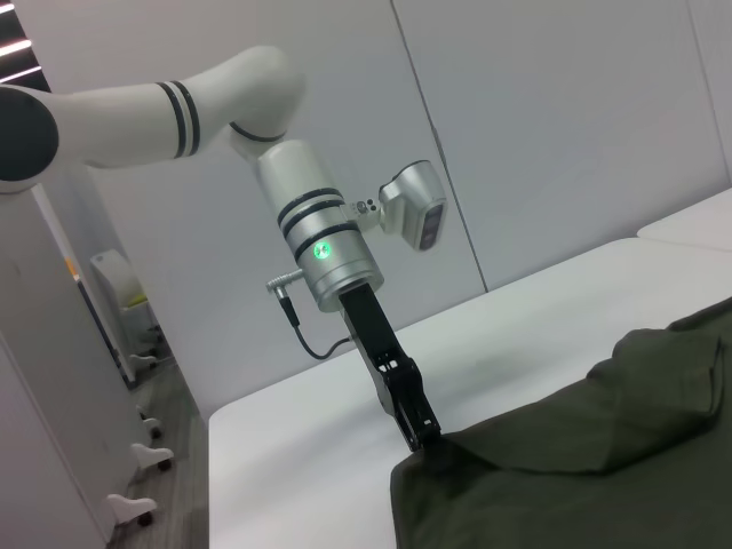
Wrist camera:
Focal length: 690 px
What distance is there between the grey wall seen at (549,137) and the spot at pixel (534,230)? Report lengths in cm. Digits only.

12.2

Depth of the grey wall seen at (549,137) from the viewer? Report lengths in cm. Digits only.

91.2

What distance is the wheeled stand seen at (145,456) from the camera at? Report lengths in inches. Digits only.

94.4

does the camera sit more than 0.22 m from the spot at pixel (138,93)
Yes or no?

yes

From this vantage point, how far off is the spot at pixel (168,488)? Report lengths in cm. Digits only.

221.9

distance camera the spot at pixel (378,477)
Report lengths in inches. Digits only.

22.0

